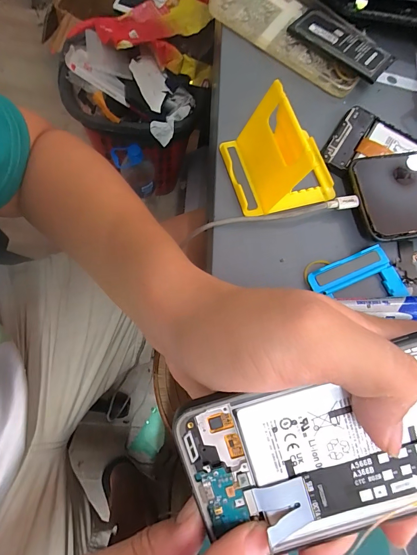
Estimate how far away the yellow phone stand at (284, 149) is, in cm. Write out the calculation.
Opposite edges: (275, 79), (330, 199)
True size ~ 9.7 cm
Size in the image = sqrt((330 - 275)**2 + (199 - 79)**2) = 132 px
Focal length ~ 310 px
Distance = focal length * true size / size in the image = 310 * 9.7 / 132 = 22.8 cm
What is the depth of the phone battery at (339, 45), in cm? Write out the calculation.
Opposite edges: (298, 17), (386, 69)
True size ~ 9.6 cm
Size in the image = sqrt((386 - 298)**2 + (69 - 17)**2) = 102 px
Distance = focal length * true size / size in the image = 310 * 9.6 / 102 = 29.2 cm
